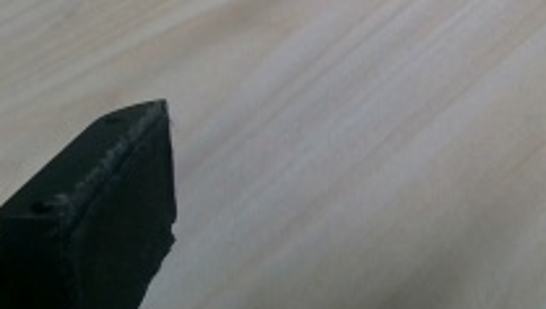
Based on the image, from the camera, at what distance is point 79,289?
70 millimetres

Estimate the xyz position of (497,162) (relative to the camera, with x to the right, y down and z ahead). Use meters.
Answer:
(0.060, 0.002, 0.144)

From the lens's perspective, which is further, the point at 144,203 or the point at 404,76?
the point at 404,76

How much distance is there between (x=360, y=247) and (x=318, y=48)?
6.0 cm

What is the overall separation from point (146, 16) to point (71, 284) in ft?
0.389

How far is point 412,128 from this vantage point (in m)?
0.151

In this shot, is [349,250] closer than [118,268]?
No

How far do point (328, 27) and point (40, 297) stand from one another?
119 mm

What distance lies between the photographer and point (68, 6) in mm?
177

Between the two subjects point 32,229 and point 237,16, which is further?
point 237,16

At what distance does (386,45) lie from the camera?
16.2 centimetres

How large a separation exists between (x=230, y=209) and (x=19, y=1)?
3.80 inches

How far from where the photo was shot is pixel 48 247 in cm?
6.8

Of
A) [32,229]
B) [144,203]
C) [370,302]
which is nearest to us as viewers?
[32,229]

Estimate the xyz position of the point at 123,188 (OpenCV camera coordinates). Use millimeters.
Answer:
(-20, 4, 80)

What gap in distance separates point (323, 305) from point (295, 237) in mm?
17

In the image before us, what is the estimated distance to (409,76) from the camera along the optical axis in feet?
0.515

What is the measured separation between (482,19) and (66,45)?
124 mm

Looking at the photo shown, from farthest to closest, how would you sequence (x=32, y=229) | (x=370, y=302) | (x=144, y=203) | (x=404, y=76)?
1. (x=404, y=76)
2. (x=370, y=302)
3. (x=144, y=203)
4. (x=32, y=229)

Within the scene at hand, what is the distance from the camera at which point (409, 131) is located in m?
0.150

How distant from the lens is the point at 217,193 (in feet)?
0.487

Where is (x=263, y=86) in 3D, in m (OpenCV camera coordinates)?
(-0.002, -0.019, 0.160)

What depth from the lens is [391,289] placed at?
0.135 meters
